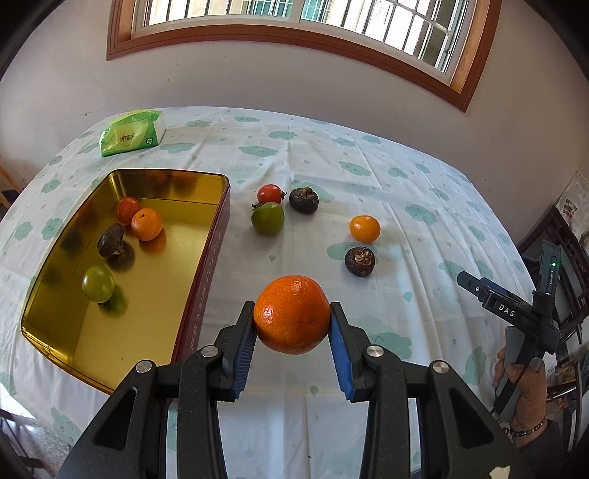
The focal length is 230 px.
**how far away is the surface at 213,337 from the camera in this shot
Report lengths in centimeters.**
about 17.4 centimeters

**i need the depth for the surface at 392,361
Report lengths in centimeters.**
about 6.7 centimeters

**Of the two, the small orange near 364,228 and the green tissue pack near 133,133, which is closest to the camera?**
the small orange

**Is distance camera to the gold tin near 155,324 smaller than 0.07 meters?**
no

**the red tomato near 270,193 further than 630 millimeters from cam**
no

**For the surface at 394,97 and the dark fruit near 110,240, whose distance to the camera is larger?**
the surface at 394,97

